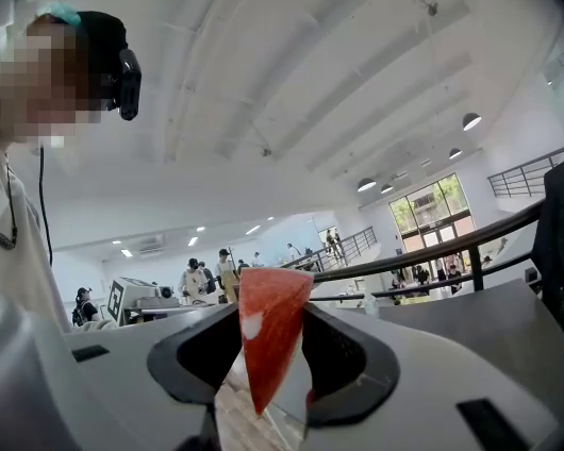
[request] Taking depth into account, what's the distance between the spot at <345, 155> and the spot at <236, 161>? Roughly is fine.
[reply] about 3.3 m
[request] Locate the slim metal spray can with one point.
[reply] not found
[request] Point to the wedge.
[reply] <267, 328>
